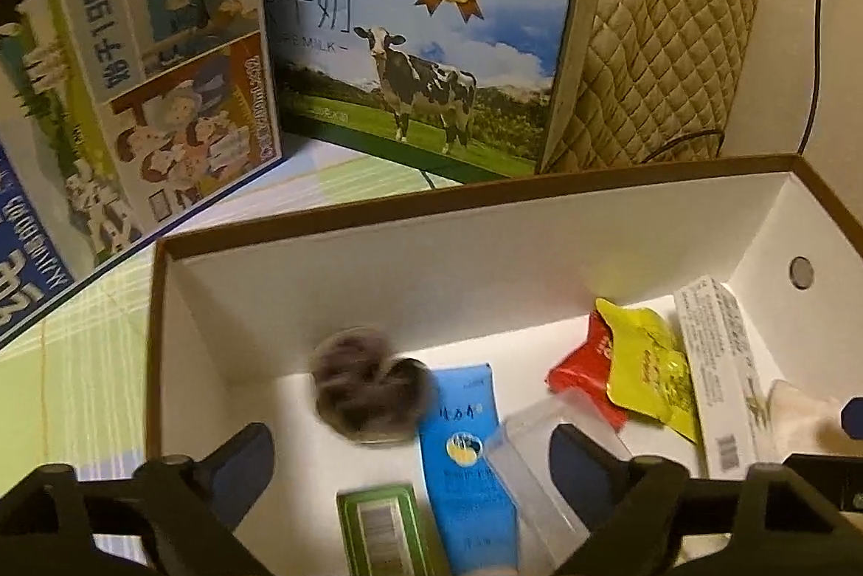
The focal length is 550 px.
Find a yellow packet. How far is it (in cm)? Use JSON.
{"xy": [647, 373], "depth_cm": 27.0}
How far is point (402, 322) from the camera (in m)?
0.28
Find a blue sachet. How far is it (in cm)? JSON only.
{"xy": [468, 472], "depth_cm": 25.8}
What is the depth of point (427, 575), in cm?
18.5
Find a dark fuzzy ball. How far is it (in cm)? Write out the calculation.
Pixel: (370, 387)
Opposite edges: (315, 351), (419, 427)
Size in the image = sqrt((419 - 315)**2 + (427 - 351)**2) = 129 px
Physical size ~ 6.4 cm
Distance = focal length * physical size / size in the image = 550 * 6.4 / 129 = 27.3 cm
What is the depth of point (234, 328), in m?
0.25
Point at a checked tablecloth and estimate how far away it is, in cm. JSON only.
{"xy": [21, 362], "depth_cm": 29.5}
